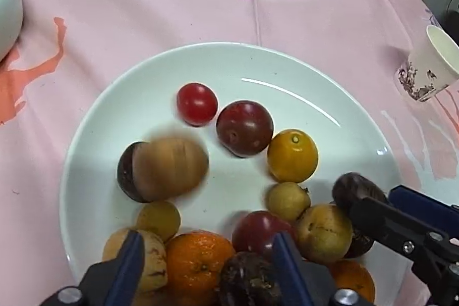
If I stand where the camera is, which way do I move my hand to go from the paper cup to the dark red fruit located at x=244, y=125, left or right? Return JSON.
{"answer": "left"}

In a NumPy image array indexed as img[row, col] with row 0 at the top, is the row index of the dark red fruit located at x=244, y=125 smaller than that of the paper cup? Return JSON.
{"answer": "no"}

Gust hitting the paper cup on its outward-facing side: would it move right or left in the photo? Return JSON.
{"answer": "left"}

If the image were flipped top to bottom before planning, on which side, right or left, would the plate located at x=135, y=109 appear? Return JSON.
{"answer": "left"}

